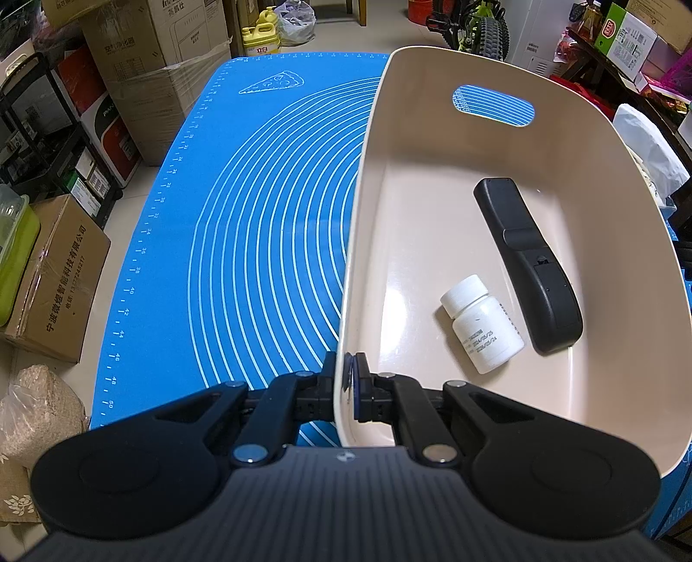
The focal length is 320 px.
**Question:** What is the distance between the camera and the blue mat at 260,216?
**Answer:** 27.3 cm

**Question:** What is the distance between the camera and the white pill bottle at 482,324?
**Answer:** 19.4 cm

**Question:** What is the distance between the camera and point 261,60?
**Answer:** 40.9 cm

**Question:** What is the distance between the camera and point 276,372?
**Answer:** 21.5 cm

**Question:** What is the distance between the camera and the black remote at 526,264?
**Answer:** 23.5 cm

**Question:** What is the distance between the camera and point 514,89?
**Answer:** 22.2 cm

